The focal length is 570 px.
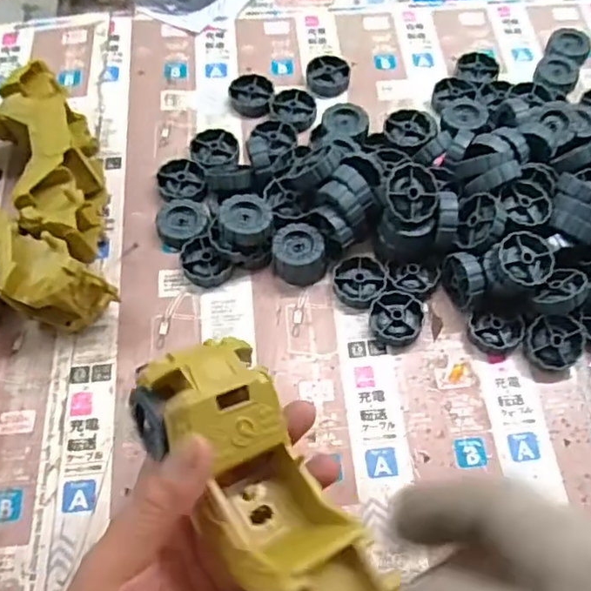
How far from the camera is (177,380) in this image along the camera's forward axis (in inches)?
10.53

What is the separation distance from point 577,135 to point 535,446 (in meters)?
0.26

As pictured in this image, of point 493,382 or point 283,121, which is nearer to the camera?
point 493,382

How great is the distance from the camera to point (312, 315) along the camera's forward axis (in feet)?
1.39

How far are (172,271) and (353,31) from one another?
1.017 ft

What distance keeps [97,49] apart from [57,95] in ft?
0.41

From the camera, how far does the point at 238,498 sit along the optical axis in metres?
0.27

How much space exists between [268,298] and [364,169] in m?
0.12

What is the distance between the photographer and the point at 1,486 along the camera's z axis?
0.36 m

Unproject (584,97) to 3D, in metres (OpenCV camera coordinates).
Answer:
(0.257, -0.171, 0.517)

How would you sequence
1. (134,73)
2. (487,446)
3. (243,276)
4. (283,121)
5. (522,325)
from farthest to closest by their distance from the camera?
(134,73)
(283,121)
(243,276)
(522,325)
(487,446)

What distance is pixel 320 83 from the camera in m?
0.54

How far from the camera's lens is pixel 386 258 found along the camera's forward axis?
0.43 meters

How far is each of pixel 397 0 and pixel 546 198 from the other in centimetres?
30.7

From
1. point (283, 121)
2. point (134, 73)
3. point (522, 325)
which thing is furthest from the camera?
point (134, 73)

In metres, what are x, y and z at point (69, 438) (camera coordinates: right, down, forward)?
(-0.147, 0.096, 0.380)

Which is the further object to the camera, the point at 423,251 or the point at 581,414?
the point at 423,251

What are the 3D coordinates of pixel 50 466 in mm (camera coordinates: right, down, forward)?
(-156, 111, 369)

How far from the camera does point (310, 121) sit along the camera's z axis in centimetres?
51.6

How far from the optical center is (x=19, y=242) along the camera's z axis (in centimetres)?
40.4

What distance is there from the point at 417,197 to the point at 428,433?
0.541ft

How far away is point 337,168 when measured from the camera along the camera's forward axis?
42.6 cm

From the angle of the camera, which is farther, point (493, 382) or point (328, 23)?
point (328, 23)
